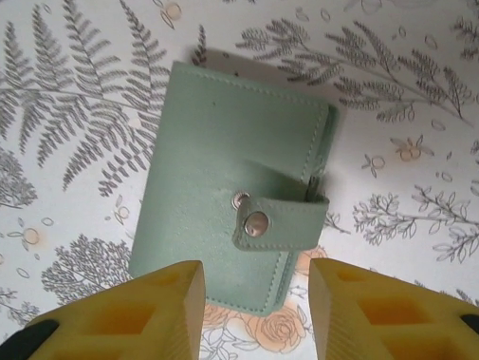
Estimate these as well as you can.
Q1. is the gripper right of the card holder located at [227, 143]
A1. yes

Q2. gripper to the strap: go left or go right?
A2. right

Q3. Give me the depth of the strap.
A3. 0.149 m

Q4. Teleop check — nudging the hand 0.04 m forward, would it still be short of the card holder?
A4. yes

